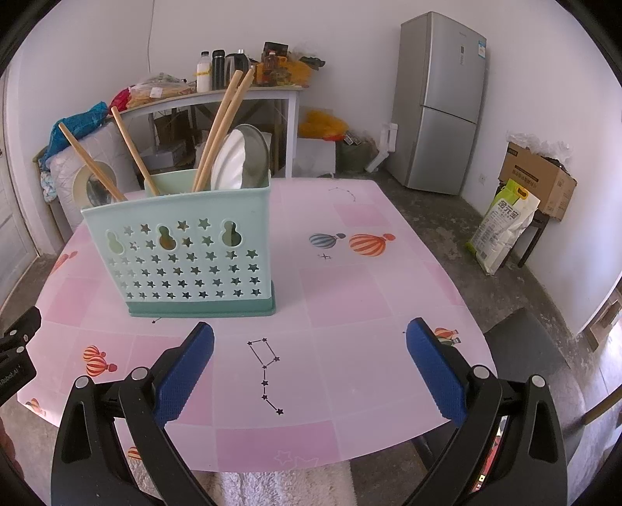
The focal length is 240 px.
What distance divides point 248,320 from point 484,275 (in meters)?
1.305

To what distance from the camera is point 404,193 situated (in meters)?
1.797

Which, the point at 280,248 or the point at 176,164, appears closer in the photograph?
the point at 280,248

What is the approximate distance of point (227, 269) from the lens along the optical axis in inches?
8.22

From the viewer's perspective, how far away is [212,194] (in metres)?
0.162

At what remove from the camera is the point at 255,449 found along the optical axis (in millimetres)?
139

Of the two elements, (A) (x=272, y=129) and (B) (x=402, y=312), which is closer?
(B) (x=402, y=312)

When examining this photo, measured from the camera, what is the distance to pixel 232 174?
0.164m

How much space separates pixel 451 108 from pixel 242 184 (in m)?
2.012

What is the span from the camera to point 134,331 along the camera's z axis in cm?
20.8

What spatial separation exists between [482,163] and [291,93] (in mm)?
1724

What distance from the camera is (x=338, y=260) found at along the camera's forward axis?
13.16 inches

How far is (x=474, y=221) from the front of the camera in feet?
5.072

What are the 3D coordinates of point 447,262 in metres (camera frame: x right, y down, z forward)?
(0.738, 0.029, 1.118)

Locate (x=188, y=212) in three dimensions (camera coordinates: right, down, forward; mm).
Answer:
(-93, -35, 168)

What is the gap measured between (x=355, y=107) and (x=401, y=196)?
0.976 metres

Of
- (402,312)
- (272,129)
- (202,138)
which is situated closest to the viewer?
(402,312)

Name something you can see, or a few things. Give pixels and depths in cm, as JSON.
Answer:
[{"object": "green utensil holder", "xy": [183, 249], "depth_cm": 18.7}, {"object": "pink tabletop", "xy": [350, 296], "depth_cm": 28.1}]
